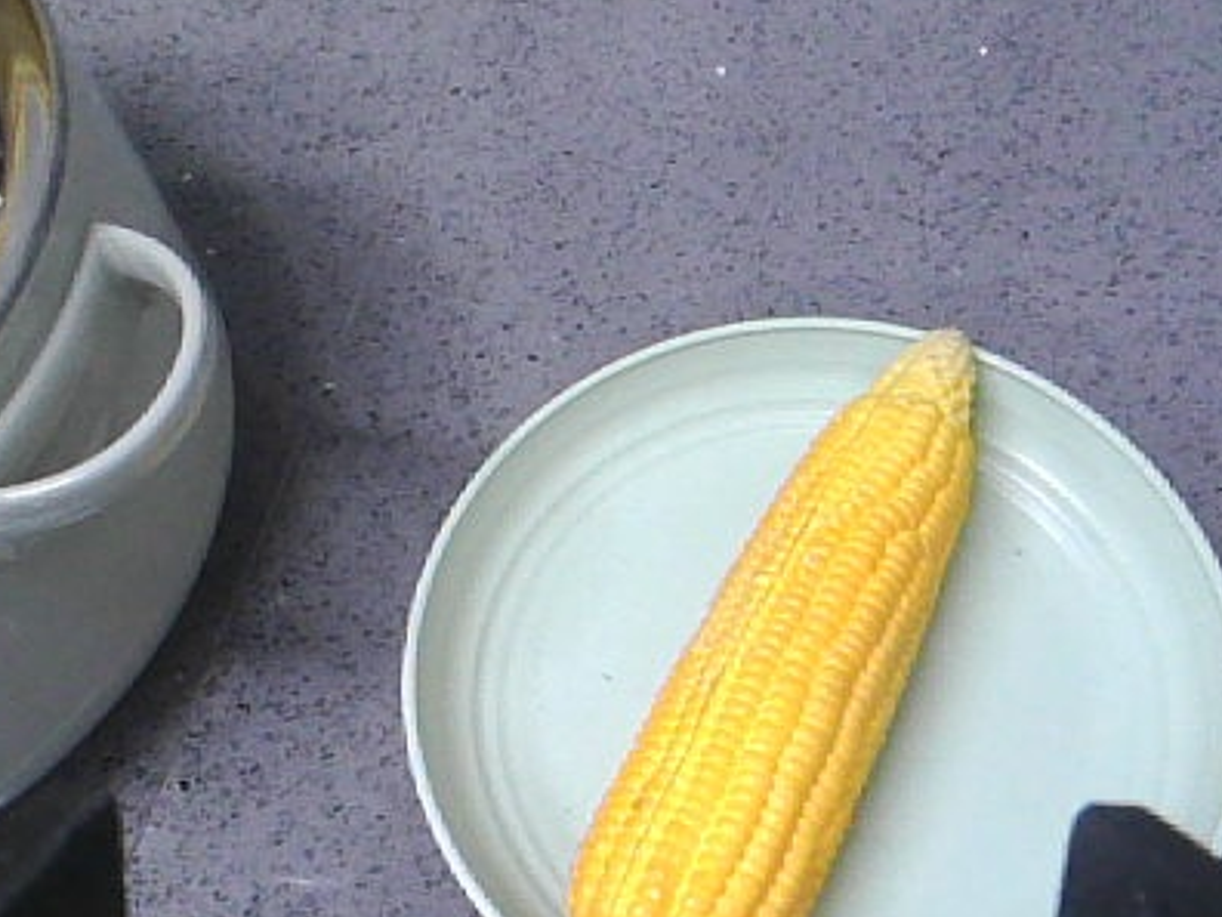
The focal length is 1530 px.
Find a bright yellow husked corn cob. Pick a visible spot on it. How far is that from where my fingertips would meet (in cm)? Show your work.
Where the fingertips would meet: pixel (604, 913), depth ≈ 12.0 cm
Bright yellow husked corn cob: pixel (720, 822), depth ≈ 32.3 cm
Forward = object depth − fingertip depth = 32.3 − 12.0 = 20.3 cm
Right of the fingertips ≈ 2.4 cm
Down from the fingertips ≈ 3.2 cm
Total distance = √(forward² + right² + down²) = √(20.3² + 2.4² + 3.2²) = 20.7 cm
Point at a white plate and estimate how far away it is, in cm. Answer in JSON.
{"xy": [1084, 677], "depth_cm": 37.2}
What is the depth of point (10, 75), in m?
0.337
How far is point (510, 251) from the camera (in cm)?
47.2
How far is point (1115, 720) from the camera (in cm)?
36.3
